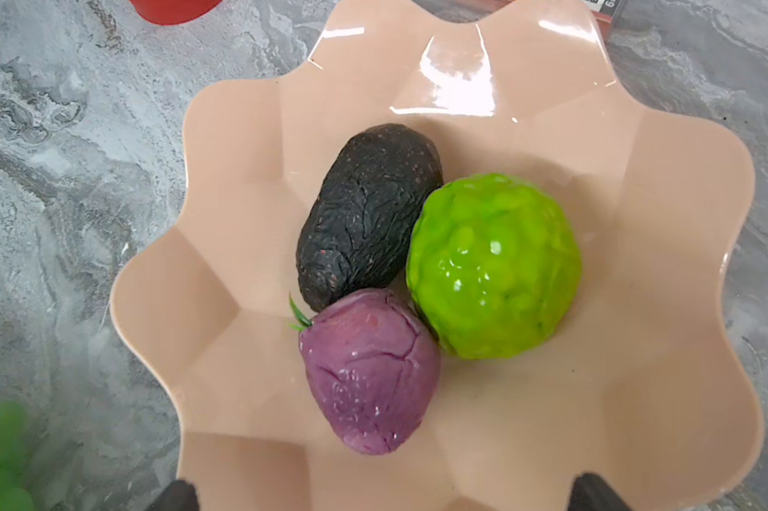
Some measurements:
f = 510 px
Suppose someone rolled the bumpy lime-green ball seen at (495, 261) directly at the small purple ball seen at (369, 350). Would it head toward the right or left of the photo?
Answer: Left
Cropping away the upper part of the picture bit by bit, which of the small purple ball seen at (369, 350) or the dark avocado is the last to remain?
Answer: The small purple ball
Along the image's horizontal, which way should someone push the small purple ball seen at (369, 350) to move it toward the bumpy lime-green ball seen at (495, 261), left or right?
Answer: Right
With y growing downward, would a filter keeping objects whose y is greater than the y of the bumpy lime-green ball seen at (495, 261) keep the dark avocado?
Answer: No
